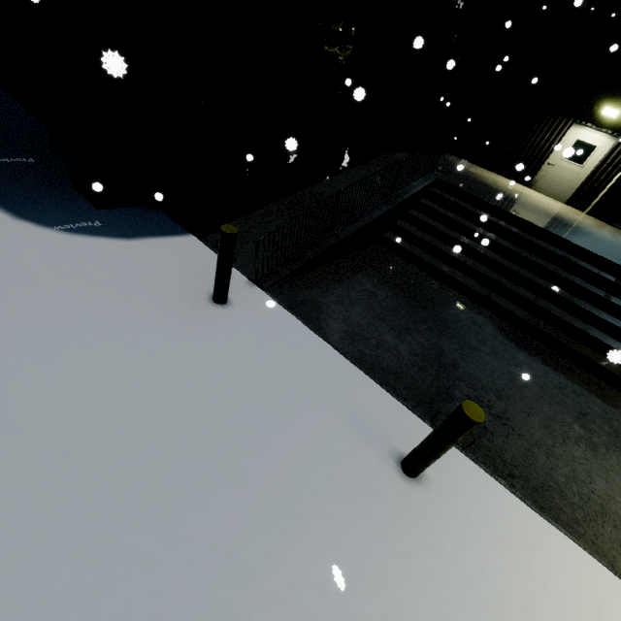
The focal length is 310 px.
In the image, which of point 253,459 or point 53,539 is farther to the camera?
point 253,459

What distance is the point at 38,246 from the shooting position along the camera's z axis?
14.1 feet

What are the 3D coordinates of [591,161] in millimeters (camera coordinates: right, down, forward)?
(10390, -5509, 11484)

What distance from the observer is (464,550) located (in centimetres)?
292

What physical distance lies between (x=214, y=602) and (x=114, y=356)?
2.44 metres

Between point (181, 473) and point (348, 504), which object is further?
point (348, 504)

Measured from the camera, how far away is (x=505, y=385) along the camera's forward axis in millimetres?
5062

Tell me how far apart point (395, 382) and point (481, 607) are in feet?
7.65

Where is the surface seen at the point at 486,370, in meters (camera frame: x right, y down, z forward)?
(2.97, 1.01, 5.23)

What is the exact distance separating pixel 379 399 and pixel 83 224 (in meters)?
5.24

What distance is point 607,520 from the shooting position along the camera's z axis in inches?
146

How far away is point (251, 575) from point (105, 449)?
5.23 ft

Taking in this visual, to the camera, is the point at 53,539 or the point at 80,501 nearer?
the point at 53,539

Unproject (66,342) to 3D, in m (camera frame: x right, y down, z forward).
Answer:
(-2.63, 0.34, 3.35)

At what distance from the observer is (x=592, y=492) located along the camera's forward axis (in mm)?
3949

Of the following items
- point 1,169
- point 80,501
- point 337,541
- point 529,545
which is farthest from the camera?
point 1,169

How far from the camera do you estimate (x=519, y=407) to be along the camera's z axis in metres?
4.77

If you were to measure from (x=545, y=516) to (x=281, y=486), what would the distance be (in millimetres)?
3067

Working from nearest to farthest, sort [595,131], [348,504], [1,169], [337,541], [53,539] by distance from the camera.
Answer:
1. [53,539]
2. [337,541]
3. [348,504]
4. [1,169]
5. [595,131]

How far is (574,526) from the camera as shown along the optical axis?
352 cm

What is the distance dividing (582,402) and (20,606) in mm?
7318

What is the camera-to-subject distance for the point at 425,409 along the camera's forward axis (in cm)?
418

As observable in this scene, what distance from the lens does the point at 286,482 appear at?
291cm
